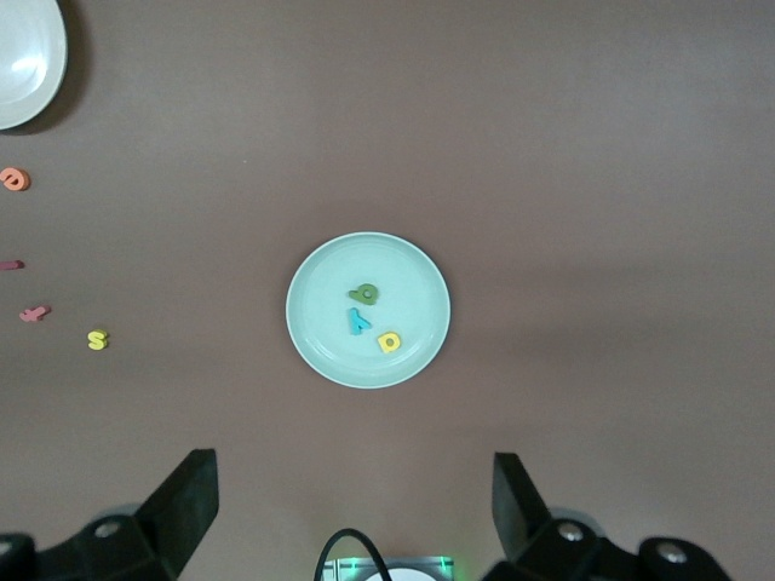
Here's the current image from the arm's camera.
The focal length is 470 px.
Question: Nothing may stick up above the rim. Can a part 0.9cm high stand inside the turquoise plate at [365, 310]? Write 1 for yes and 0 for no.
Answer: 1

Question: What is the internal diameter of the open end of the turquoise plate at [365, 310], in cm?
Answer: 18.8cm

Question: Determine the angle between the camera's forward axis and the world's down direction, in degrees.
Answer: 14 deg

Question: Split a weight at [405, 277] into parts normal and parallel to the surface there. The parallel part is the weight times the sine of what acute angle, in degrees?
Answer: 5 deg

